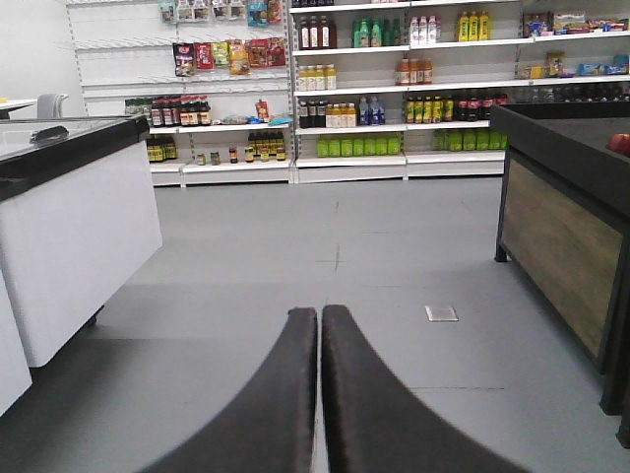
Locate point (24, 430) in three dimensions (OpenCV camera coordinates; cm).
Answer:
(-86.9, 63.3, 148.8)

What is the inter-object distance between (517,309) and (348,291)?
2.296ft

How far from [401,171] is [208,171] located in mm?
1577

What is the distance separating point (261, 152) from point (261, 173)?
0.675 ft

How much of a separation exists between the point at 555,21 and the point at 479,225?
6.417 ft

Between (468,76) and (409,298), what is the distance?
2586mm

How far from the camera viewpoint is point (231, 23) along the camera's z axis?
4.02 m

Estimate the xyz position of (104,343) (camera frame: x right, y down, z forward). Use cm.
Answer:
(-80.4, 47.7, 191.4)

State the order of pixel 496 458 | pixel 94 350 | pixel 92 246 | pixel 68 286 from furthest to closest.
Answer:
pixel 94 350, pixel 92 246, pixel 68 286, pixel 496 458

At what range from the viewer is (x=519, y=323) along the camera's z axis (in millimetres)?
1888

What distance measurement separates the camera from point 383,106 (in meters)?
4.11

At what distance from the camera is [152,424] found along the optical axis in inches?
58.21

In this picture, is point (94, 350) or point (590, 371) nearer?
point (590, 371)

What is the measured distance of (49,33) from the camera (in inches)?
161.36

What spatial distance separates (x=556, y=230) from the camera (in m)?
1.72

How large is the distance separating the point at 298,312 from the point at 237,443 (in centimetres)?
5.3

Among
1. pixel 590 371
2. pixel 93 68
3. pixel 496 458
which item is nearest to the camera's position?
pixel 496 458

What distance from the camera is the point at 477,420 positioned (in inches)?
56.00

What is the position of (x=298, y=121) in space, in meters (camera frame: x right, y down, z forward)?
(-0.109, -0.824, 4.043)

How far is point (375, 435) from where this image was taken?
67 millimetres

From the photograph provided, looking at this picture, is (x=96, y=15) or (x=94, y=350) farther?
(x=96, y=15)

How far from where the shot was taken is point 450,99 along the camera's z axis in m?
3.92

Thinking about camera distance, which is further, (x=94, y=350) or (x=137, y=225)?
(x=94, y=350)
